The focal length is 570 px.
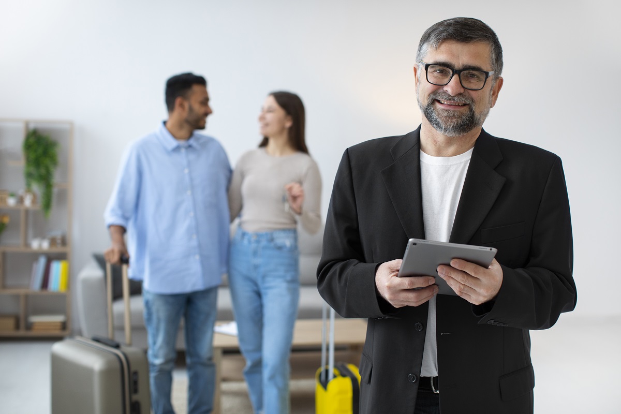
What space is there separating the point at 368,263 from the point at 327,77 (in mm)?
3586

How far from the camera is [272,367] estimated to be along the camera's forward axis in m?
2.35

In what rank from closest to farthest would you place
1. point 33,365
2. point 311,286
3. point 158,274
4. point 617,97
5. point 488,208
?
point 488,208, point 617,97, point 158,274, point 33,365, point 311,286

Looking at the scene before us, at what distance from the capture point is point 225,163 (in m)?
2.53

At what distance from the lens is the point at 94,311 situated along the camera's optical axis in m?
3.58

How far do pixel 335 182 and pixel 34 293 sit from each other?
3885 millimetres

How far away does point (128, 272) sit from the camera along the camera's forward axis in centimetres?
251

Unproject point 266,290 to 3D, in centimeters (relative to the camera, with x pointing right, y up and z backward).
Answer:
(-18, -34, -234)

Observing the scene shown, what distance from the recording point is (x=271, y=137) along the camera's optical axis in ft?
8.20

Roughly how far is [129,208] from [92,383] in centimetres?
71

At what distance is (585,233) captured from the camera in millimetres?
1881

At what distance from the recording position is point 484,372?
42.2 inches

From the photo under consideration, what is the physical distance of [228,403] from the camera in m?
3.02

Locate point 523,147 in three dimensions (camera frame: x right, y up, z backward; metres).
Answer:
(0.42, 0.12, -1.12)

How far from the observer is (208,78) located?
14.8ft

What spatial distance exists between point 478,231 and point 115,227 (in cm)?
170

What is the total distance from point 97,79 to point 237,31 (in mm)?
1155

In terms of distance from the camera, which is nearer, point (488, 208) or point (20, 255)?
point (488, 208)

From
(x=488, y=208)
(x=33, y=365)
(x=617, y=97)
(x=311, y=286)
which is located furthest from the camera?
(x=311, y=286)

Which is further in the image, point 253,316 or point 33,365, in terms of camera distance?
point 33,365

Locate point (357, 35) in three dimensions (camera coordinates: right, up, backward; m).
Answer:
(0.36, 1.31, -4.34)

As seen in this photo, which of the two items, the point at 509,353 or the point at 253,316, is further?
the point at 253,316

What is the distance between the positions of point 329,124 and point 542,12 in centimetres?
268
